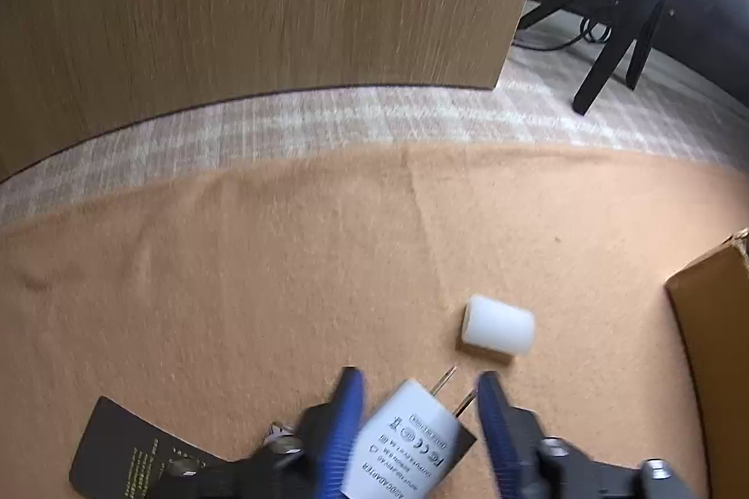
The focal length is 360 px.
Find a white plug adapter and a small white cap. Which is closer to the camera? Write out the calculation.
White plug adapter: pixel (404, 460), depth ≈ 10.9 cm
Small white cap: pixel (499, 325), depth ≈ 14.7 cm
Depths: 10.9 < 14.7
Closer to the camera: white plug adapter
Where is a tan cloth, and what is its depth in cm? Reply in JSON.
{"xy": [245, 295], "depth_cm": 13.7}
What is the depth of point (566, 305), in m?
0.17
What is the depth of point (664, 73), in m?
0.36
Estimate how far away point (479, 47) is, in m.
0.19
